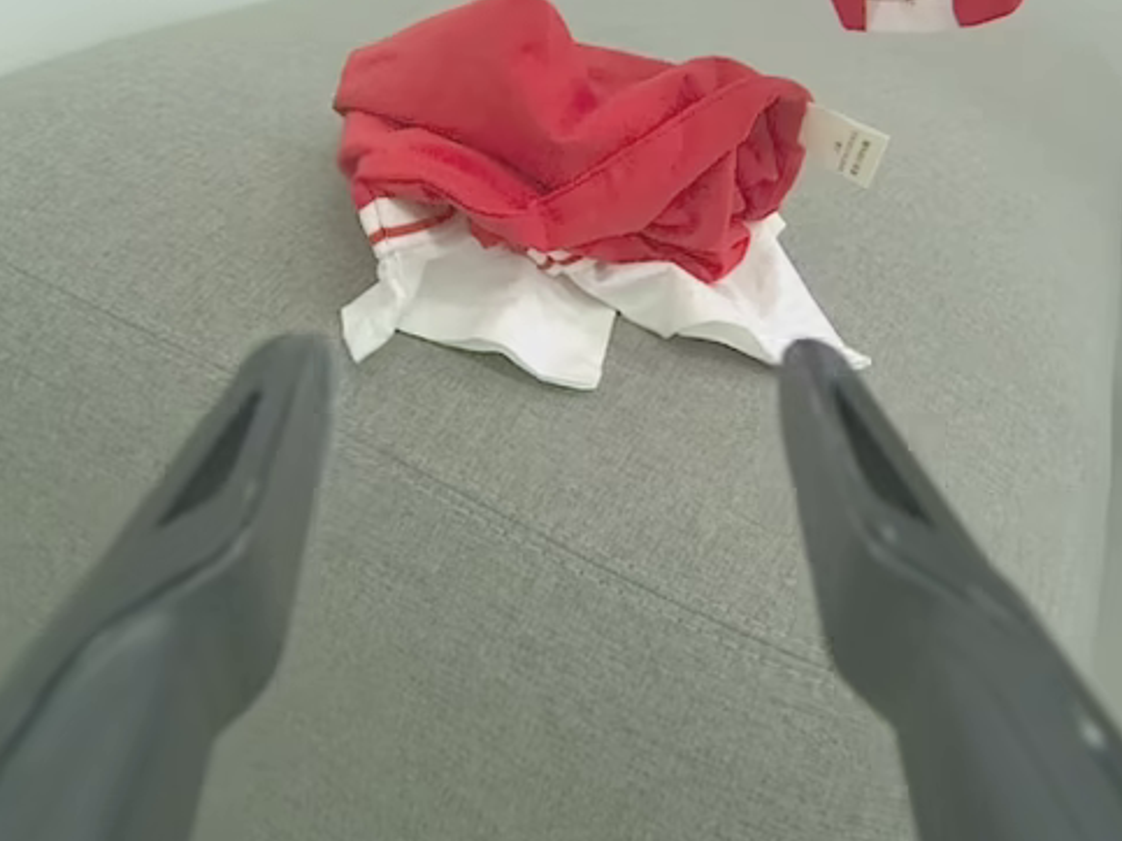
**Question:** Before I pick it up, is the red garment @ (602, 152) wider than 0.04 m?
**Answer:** yes

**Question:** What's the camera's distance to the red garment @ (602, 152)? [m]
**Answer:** 0.371

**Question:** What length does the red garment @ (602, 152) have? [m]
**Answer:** 0.170

